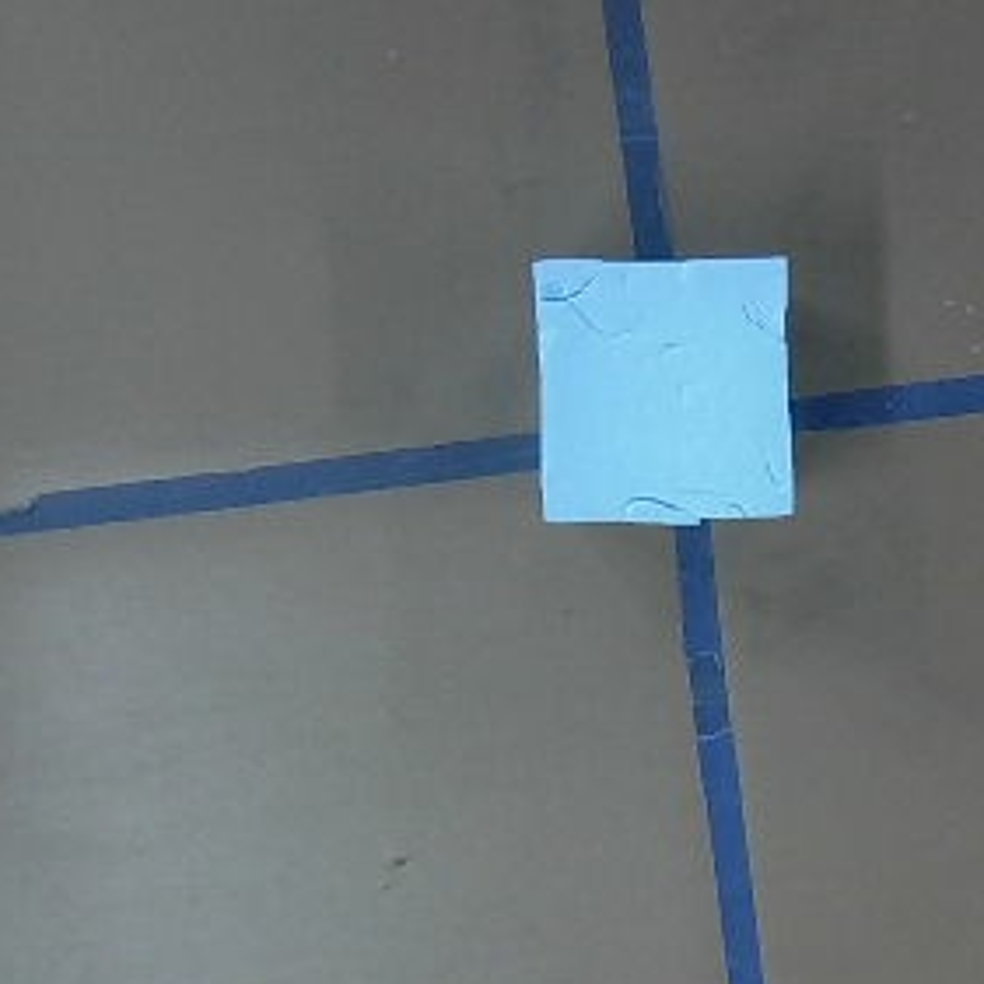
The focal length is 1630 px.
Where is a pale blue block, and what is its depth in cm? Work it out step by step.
Position in the image: (663, 351)
Opposite edges: (659, 263), (668, 522)
Apparent span = √((668 − 659)² + (522 − 263)²) = 259 px
True span ≈ 6.0 cm
Distance from the camera = focal length × true span ÷ apparent span = 1630 × 6.0 ÷ 259 = 37.8 cm
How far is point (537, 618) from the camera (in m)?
0.448
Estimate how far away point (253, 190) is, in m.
0.426
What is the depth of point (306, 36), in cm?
41.9
